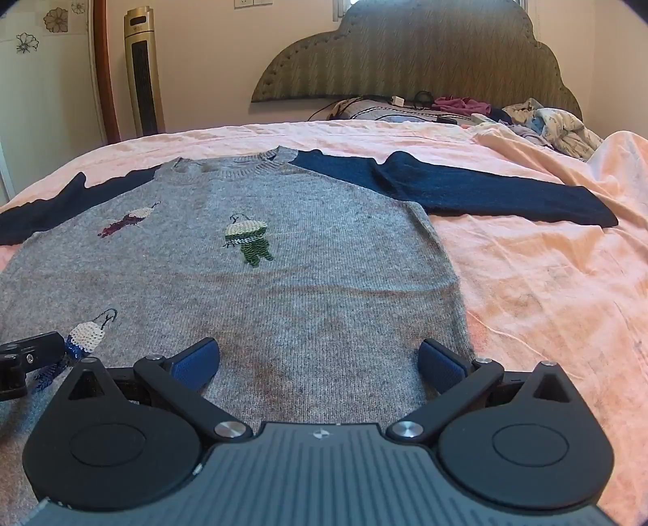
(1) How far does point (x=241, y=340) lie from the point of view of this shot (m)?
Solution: 0.147 m from the camera.
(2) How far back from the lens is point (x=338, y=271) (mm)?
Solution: It's about 190 mm away.
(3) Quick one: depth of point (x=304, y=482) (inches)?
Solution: 1.7 in.
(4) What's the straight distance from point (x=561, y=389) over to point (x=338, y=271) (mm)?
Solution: Best guess: 146 mm.
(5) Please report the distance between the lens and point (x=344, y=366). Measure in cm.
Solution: Looks like 13.6 cm.
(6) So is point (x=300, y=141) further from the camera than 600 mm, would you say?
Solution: no
